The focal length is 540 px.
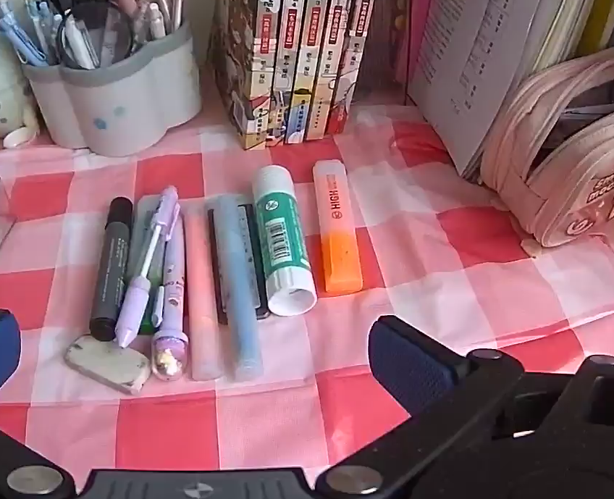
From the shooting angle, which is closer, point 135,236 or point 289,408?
point 289,408

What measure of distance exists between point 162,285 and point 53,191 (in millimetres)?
158

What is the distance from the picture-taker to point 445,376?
0.100 m

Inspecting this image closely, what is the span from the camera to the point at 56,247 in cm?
37.0

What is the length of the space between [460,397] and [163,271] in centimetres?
28.4

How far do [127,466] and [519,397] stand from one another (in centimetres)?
23.5

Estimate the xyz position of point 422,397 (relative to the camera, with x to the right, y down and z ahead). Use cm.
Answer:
(2.5, 3.1, 11.0)

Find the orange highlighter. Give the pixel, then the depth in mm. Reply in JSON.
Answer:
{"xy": [336, 228], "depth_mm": 363}

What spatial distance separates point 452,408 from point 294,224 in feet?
0.903

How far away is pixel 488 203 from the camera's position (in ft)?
1.282

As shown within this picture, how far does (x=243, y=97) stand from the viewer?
42.2 cm

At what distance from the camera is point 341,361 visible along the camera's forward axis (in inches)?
12.11

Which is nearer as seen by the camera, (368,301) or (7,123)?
(368,301)

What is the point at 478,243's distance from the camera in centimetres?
36.4

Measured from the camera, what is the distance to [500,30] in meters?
0.355

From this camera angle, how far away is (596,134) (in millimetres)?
294

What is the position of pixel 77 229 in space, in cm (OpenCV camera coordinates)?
(-17.2, -1.4, 38.2)

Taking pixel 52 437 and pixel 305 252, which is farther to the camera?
pixel 305 252
